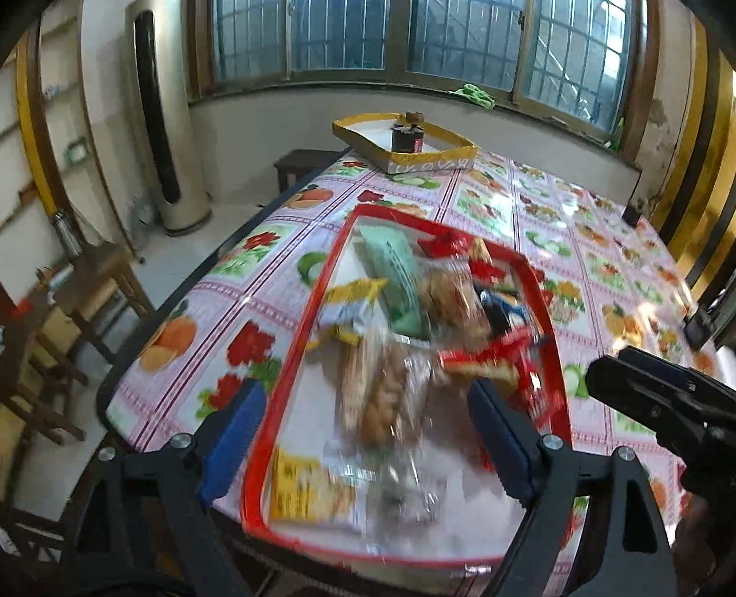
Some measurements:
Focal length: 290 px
Guess how far the spot at x=177, y=104 is from the lens. Use cm. Reply in plain English. Estimated at 112.8 centimeters.
How far into the scene is the spot at x=418, y=546, counting from the camera? Use cm. Reply in plain English. About 12.6 centimeters from the camera.
Depth ordering question: the spot at x=414, y=359 in front of the spot at x=219, y=460 relative to the camera? no
Could you figure out which of the spot at x=529, y=389 and the spot at x=214, y=478 is farther away? Reply in plain English. Looks like the spot at x=529, y=389.
What's the camera depth reading for the spot at x=228, y=231? Use cm. Reply in plain English. I'd estimate 165.2 centimeters.
Using depth, how far is the spot at x=414, y=359 from the spot at x=219, y=460? Use cm. Reply in plain English. Looks like 13.0 centimeters.
